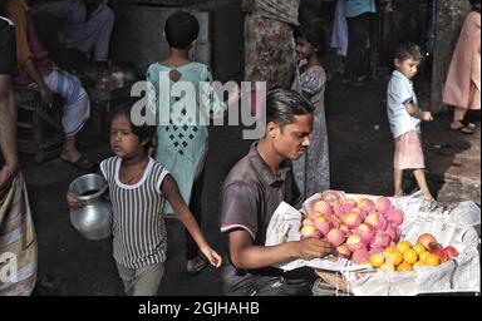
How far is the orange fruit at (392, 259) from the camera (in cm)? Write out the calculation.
Endpoints: (385, 258), (403, 258)
Physical size ≈ 7.2 cm
Size in the image = 403 - 385 = 18 px
Focal length ≈ 760 px
Depth = focal length × physical size / size in the image = 760 × 7.2 / 18 = 304.0 cm
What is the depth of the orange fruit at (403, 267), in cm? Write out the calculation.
Endpoints: (396, 268), (413, 267)
Physical size ≈ 7.1 cm
Size in the image = √((413 - 396)² + (268 - 267)²) = 17 px
Depth = focal length × physical size / size in the image = 760 × 7.1 / 17 = 317.4 cm
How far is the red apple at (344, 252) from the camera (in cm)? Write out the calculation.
Endpoints: (336, 253), (352, 253)
Physical size ≈ 6.7 cm
Size in the image = 352 - 336 = 16 px
Depth = focal length × physical size / size in the image = 760 × 6.7 / 16 = 318.2 cm
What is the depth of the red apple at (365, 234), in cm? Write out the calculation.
Endpoints: (359, 224), (372, 240)
Physical size ≈ 8.5 cm
Size in the image = √((372 - 359)² + (240 - 224)²) = 21 px
Depth = focal length × physical size / size in the image = 760 × 8.5 / 21 = 307.6 cm
